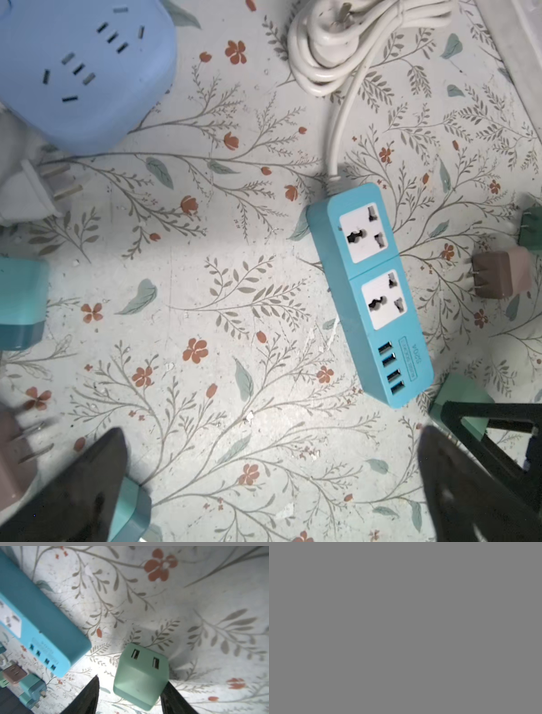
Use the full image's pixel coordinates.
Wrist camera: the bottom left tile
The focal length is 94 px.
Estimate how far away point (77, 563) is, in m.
0.08
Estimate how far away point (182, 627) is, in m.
0.07
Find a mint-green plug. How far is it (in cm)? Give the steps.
Pixel: (141, 677)
Edges: (127, 700), (154, 651)
Size in pixels = √((154 − 127)² + (700 − 651)²) = 56 px
Real size ≈ 4.8 cm
Distance from the camera = focal length × real size ÷ size in pixels = 94 × 4.8 ÷ 56 = 8.1 cm
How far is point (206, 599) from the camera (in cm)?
6.0
